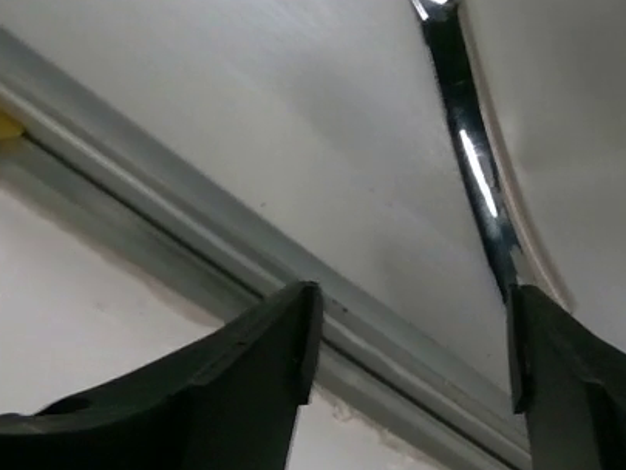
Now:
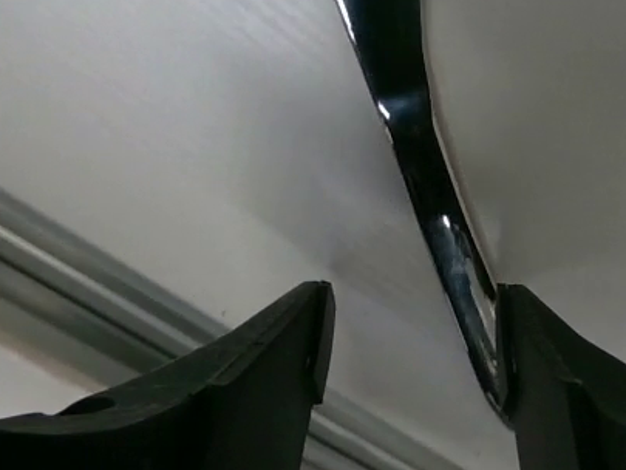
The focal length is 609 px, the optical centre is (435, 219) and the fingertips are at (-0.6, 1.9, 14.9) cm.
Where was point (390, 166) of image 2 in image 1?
[423, 64]
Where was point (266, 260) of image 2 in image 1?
[306, 160]
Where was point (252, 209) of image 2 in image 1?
[299, 109]
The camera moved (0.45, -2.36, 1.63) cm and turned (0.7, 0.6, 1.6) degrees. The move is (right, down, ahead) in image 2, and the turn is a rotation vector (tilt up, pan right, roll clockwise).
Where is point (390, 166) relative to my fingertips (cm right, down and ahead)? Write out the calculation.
Match in image 1: (423, 64)
Lens distortion: small
With the camera's turn undone = (423, 64) rotated by (-0.7, -0.6, -1.6) degrees = (412, 72)
Shift in y = 72 - 166 = -94 px
Pixels from centre = 72 - 219 = -147 px
Depth = (focal length * move down - pixels from centre * move ahead) / shift = (609 * (-2.36) - (-147) * 1.63) / (-94) = (-1437.24 - (-239.61)) / (-94) = -1197.63 / (-94) = 12.7 cm
Right of the camera = (x - centre x) * depth / focal length = (390 - 435) * 12.7 / 609 = -0.9 cm
Down from the camera = (y - centre y) * depth / focal length = (166 - 219) * 12.7 / 609 = -1.1 cm
Offset = (right, down, depth) - fingertips = (-0.9, -1.1, 12.7) - (-0.6, 1.9, 14.9) = (-0.3, -3.0, -2.2) cm
Between the fingers? no
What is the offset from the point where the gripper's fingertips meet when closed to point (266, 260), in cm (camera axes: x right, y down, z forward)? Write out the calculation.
Match in image 1: (306, 160)
Lens distortion: small
With the camera's turn undone = (306, 160) rotated by (-0.7, -0.6, -1.6) degrees = (298, 171)
Shift in y = 171 - 260 = -89 px
Pixels from centre = 171 - 219 = -48 px
Depth = (focal length * move down - pixels from centre * move ahead) / shift = (609 * (-2.36) - (-48) * 1.63) / (-89) = (-1437.24 - (-78.24)) / (-89) = -1359 / (-89) = 15.3 cm
Right of the camera = (x - centre x) * depth / focal length = (266 - 435) * 15.3 / 609 = -4.2 cm
Down from the camera = (y - centre y) * depth / focal length = (260 - 219) * 15.3 / 609 = 1.0 cm
Offset = (right, down, depth) - fingertips = (-4.2, 1.0, 15.3) - (-0.6, 1.9, 14.9) = (-3.6, -0.9, 0.4) cm
Between the fingers? maybe
